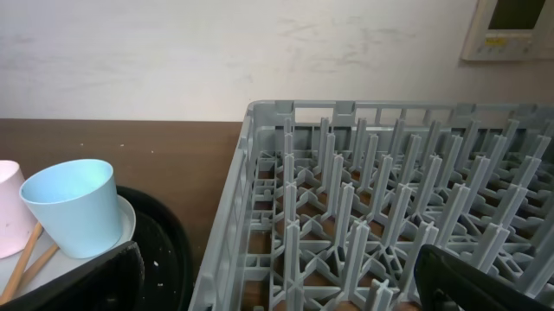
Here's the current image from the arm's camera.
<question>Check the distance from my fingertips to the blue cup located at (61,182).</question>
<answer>30.0 cm</answer>
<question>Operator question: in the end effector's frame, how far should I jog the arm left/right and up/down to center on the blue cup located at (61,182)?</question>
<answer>left: 22.6 cm, then down: 7.7 cm</answer>
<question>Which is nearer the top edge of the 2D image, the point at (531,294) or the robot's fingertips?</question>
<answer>the robot's fingertips</answer>
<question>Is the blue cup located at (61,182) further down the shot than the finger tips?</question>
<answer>no</answer>
